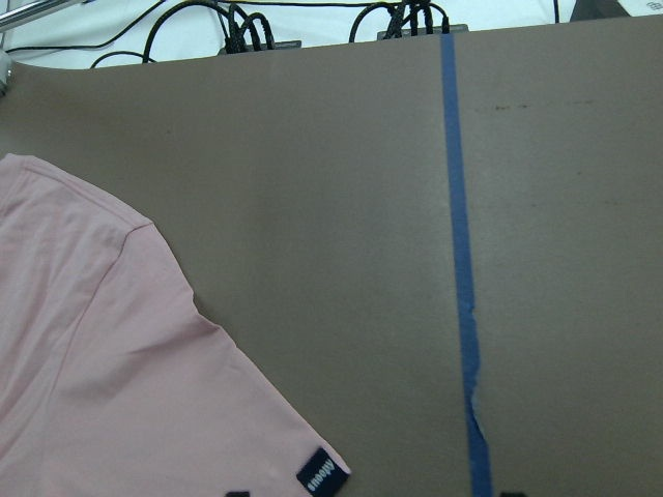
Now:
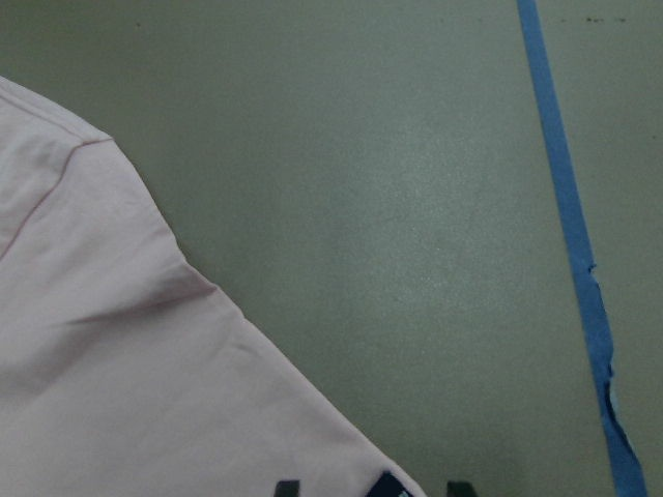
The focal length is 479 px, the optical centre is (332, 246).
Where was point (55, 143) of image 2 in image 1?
[116, 229]
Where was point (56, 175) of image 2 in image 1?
[117, 251]
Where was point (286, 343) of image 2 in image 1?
[263, 364]
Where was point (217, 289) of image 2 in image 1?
[219, 328]
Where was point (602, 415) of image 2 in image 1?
[465, 411]
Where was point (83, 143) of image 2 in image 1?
[133, 228]
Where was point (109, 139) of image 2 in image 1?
[150, 223]
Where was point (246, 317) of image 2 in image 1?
[237, 346]
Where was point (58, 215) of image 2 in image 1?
[119, 280]
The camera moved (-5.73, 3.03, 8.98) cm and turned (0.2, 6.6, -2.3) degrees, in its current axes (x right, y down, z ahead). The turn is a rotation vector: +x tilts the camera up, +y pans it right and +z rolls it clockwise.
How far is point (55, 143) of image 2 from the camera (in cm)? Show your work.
In image 1: (116, 229)
Lens distortion: small
Corrected for the turn = (116, 229) rotated by (-0.2, -6.6, 2.3) degrees = (47, 219)
Parallax in y = 219 - 143 = 76 px
Pixels from centre = 219 - 246 = -27 px
Depth = (focal length · move down - pixels from centre · move ahead) / parallax = (479 · 3.03 - (-27) · 8.98) / 76 = (1451.37 - (-242.46)) / 76 = 1693.83 / 76 = 22.3 cm
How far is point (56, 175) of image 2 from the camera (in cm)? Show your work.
In image 1: (117, 251)
Lens distortion: small
Corrected for the turn = (117, 251) rotated by (-0.2, -6.6, 2.3) degrees = (47, 243)
Parallax in y = 243 - 175 = 68 px
Pixels from centre = 243 - 246 = -3 px
Depth = (focal length · move down - pixels from centre · move ahead) / parallax = (479 · 3.03 - (-3) · 8.98) / 68 = (1451.37 - (-26.94)) / 68 = 1478.31 / 68 = 21.7 cm
